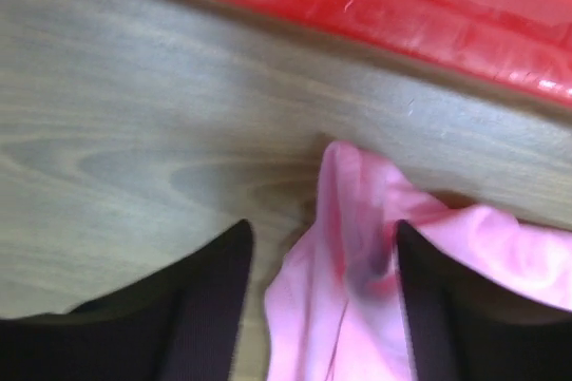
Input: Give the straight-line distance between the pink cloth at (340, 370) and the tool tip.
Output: Roughly 3.3 inches.
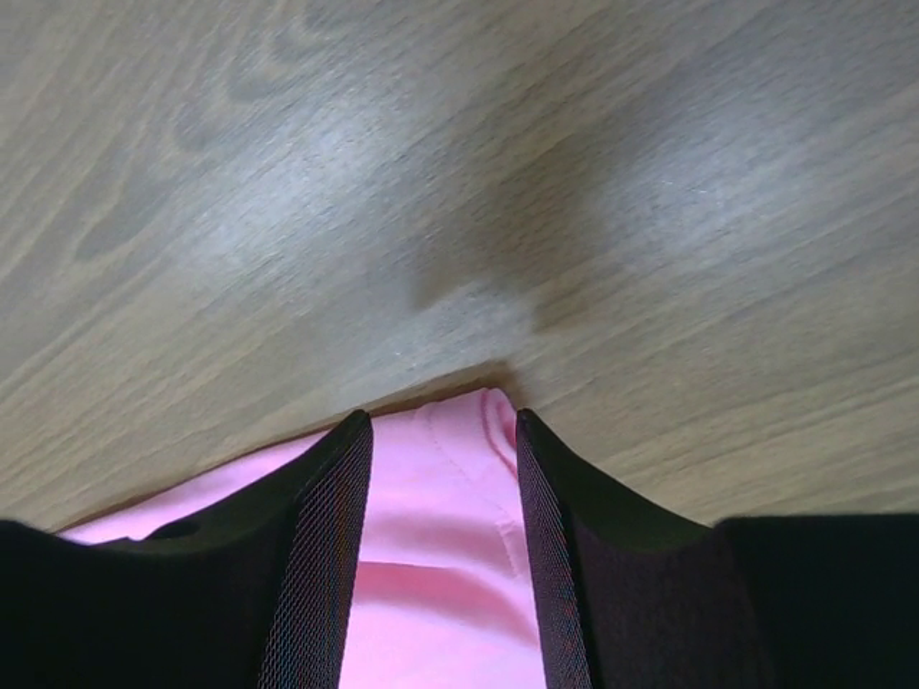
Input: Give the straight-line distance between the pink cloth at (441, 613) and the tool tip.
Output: Roughly 4.9 inches.
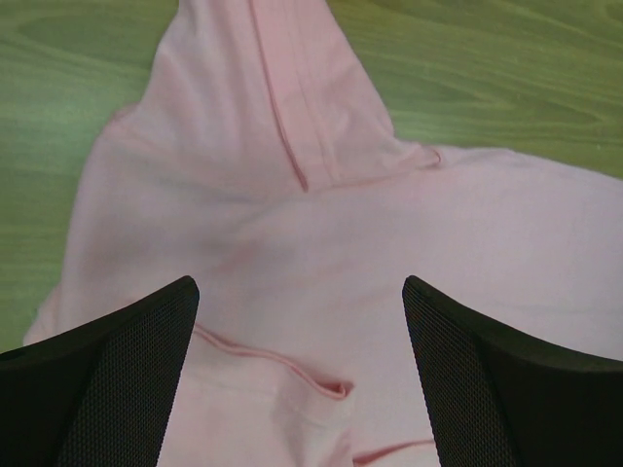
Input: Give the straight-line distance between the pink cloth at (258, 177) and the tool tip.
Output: Roughly 3.5 inches.
